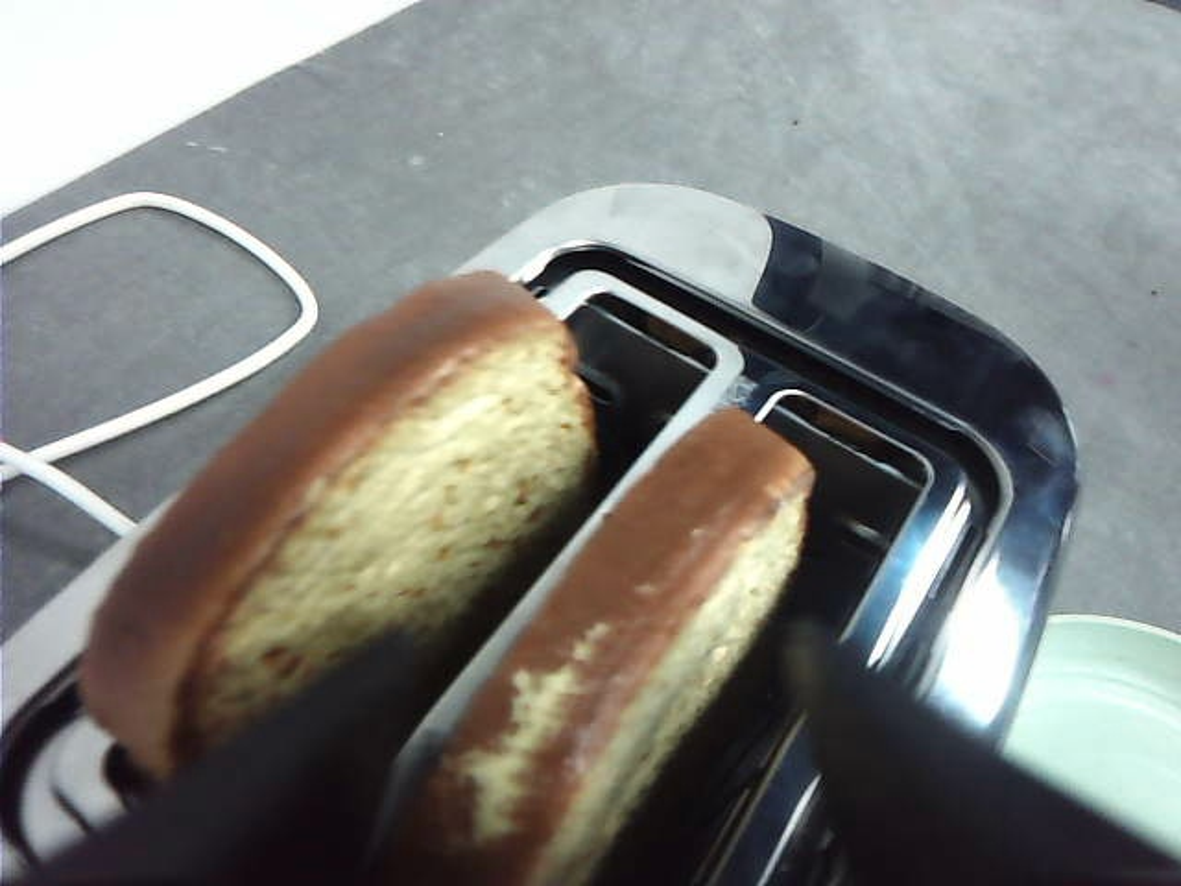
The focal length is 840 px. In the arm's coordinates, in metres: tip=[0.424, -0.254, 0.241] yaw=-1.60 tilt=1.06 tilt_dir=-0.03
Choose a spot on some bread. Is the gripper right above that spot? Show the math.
Bread: at (648, 648)
Going straight down, the gripper lands at: (611, 645)
Gap right in the image: about 0.005 m
Gap up in the image: about -0.008 m
Image right, in the arm's axes = (cos(yaw), sin(yaw)) = (cos(-1.60), sin(-1.60)) = (-0.029, -1.000)
Image up, in the arm's axes = (-sin(yaw), cos(yaw)) = (1.000, -0.029)
Move = gap right * image right + gap up * image up = 0.005 * (-0.029, -1.000) + (-0.008) * (1.000, -0.029) = (-0.008, -0.005) m
New position = tip + move = (0.424, -0.254) + (-0.008, -0.005) = (0.416, -0.259) m
Distance to move = sqrt((-0.008)^2 + (-0.005)^2) = 0.009 m
Lined up (within 0.02 m)? 0.009 < 0.02, so yes
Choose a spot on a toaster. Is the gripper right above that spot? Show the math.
Toaster: at (923, 370)
Going straight down, the gripper lands at: (611, 645)
Gap right in the image: about 0.075 m
Gap up in the image: about 0.084 m
Image right, in the arm's axes = (cos(yaw), sin(yaw)) = (cos(-1.60), sin(-1.60)) = (-0.029, -1.000)
Image up, in the arm's axes = (-sin(yaw), cos(yaw)) = (1.000, -0.029)
Move = gap right * image right + gap up * image up = 0.075 * (-0.029, -1.000) + 0.084 * (1.000, -0.029) = (0.082, -0.077) m
New position = tip + move = (0.424, -0.254) + (0.082, -0.077) = (0.506, -0.331) m
Distance to move = sqrt(0.082^2 + (-0.077)^2) = 0.112 m
Lined up (within 0.02 m)? 0.112 >= 0.02, so no
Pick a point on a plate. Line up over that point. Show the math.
Plate: at (1115, 711)
Going straight down, the gripper lands at: (611, 645)
Gap right in the image: about 0.211 m
Gap up in the image: about 0.083 m (measured parallel to the ground, though from here the point appears below the landing spot)
Image right, in the arm's axes = (cos(yaw), sin(yaw)) = (cos(-1.60), sin(-1.60)) = (-0.029, -1.000)
Image up, in the arm's axes = (-sin(yaw), cos(yaw)) = (1.000, -0.029)
Move = gap right * image right + gap up * image up = 0.211 * (-0.029, -1.000) + 0.083 * (1.000, -0.029) = (0.077, -0.213) m
New position = tip + move = (0.424, -0.254) + (0.077, -0.213) = (0.501, -0.467) m
Distance to move = sqrt(0.077^2 + (-0.213)^2) = 0.226 m
Lined up already (within 0.02 m)? 0.226 >= 0.02, so no
